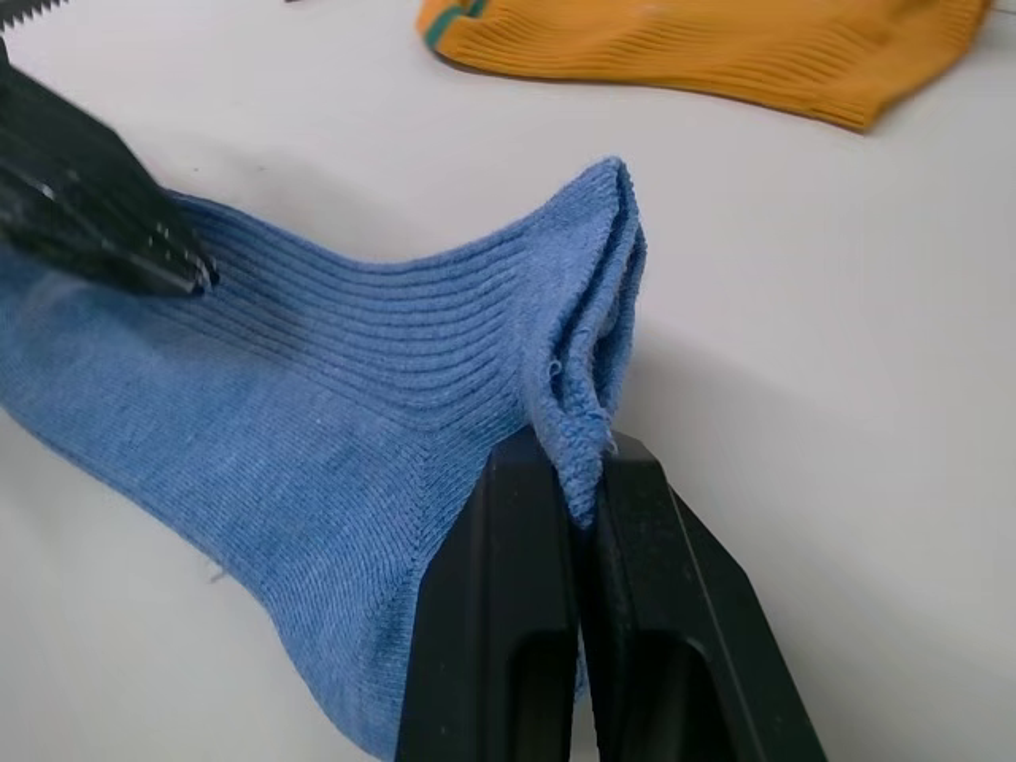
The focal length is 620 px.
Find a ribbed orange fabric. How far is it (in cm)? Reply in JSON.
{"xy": [834, 62], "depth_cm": 19.7}
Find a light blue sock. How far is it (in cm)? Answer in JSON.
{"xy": [305, 416], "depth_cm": 13.3}
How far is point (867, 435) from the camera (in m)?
0.126
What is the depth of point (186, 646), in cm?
11.7
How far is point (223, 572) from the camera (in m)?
0.124
